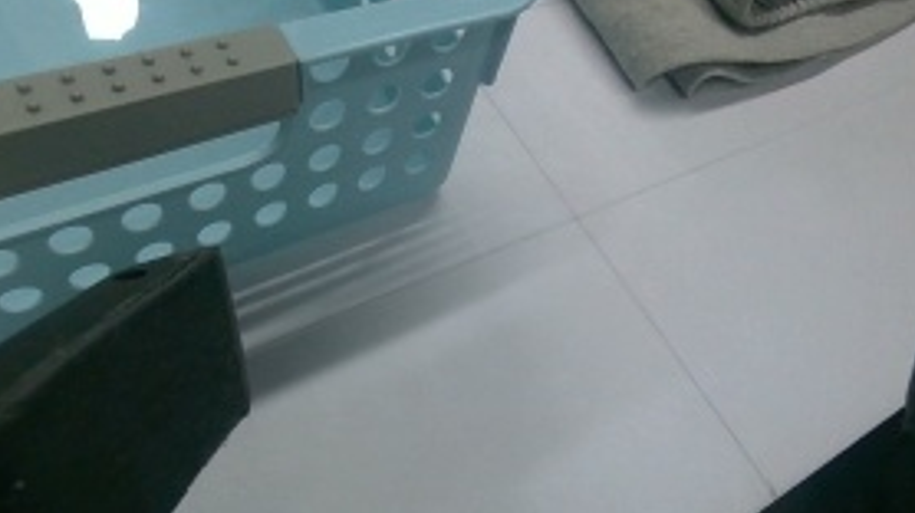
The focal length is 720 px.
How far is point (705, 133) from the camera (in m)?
0.27
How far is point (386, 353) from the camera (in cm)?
19.9
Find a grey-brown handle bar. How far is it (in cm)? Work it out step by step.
Position in the image: (57, 110)
Endpoints: (40, 75), (69, 176)
Size in the image = √((69 − 40)² + (176 − 75)²) = 105 px
True size ≈ 1.6 cm
Depth = focal length × true size ÷ size in the image = 720 × 1.6 ÷ 105 = 11.0 cm
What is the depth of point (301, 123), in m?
0.16
